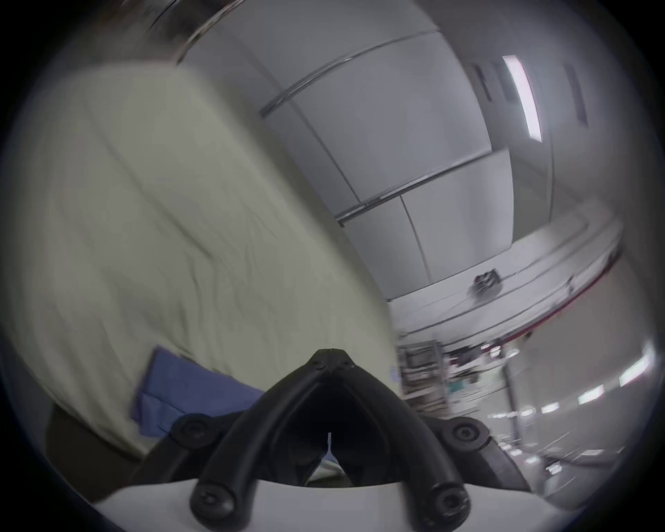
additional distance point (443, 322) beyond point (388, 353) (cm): 95
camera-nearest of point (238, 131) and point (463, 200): point (238, 131)
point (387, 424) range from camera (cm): 5
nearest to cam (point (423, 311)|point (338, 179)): point (338, 179)
